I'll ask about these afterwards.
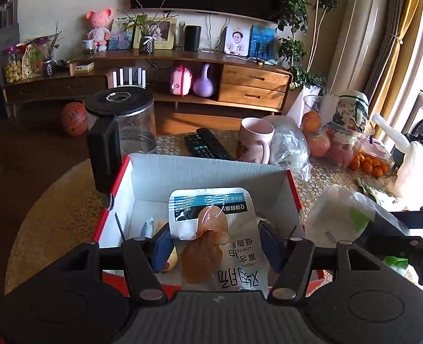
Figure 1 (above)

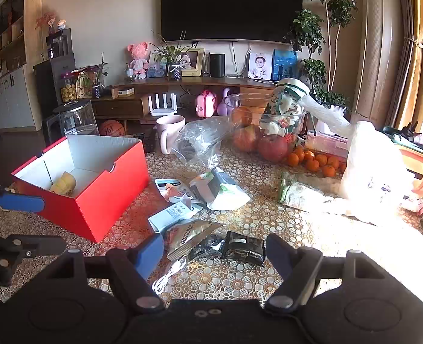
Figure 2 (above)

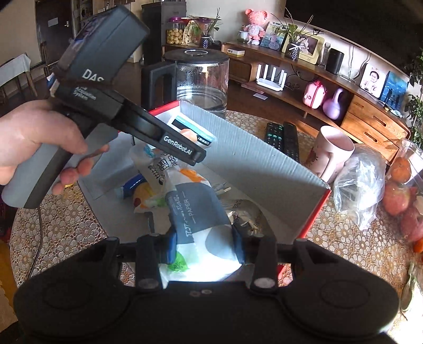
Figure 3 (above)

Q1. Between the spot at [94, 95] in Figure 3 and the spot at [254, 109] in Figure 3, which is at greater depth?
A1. Probably the spot at [254, 109] in Figure 3.

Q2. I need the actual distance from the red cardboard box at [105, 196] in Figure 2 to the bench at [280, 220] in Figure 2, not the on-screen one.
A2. They're about 0.33 m apart.

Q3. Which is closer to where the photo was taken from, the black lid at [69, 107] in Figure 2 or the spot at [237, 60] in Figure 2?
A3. The black lid at [69, 107] in Figure 2, I think.

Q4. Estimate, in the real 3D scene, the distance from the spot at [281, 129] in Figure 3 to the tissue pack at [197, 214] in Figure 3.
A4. 0.40 m

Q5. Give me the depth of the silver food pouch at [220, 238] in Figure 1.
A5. I'd estimate 0.14 m.

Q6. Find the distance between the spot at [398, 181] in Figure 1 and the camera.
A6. I'd estimate 0.52 m.

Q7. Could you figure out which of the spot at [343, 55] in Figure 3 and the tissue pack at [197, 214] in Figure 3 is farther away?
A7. The spot at [343, 55] in Figure 3, by depth.

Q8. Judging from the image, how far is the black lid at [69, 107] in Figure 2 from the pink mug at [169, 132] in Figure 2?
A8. It's about 0.32 m.

